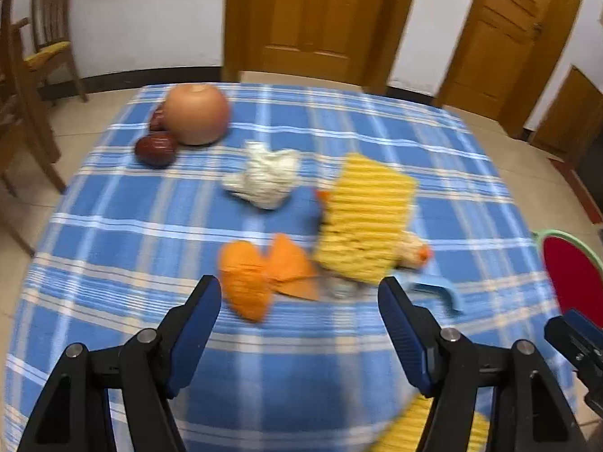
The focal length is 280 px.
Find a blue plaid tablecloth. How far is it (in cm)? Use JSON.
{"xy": [134, 234], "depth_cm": 20.0}
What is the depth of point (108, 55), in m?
1.177
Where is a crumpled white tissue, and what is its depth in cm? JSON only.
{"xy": [263, 175], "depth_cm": 19.7}
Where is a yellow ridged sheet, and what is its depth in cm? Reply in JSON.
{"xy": [364, 216], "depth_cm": 17.7}
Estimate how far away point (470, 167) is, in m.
0.324
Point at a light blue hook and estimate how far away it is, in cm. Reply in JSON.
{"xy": [436, 293], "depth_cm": 20.1}
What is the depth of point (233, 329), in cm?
16.8
